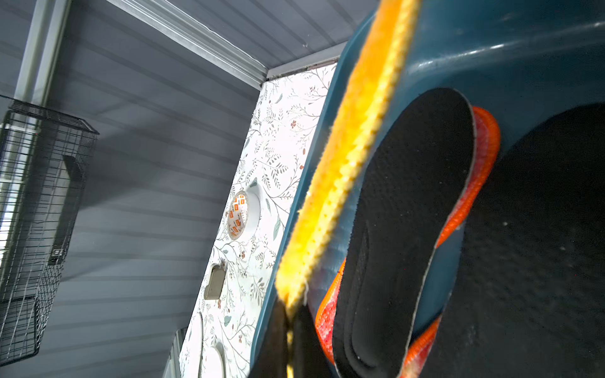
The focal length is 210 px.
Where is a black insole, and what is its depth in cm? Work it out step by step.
Pixel: (419, 168)
Opposite edges: (355, 218), (434, 246)
Size in pixels = sqrt((434 - 355)**2 + (246 - 218)**2) = 84 px
True size ~ 6.4 cm
Depth = focal length * true size / size in pixels = 210 * 6.4 / 84 = 16.0 cm
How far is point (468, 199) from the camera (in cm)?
13.6
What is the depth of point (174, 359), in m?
0.583
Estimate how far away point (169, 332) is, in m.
0.617
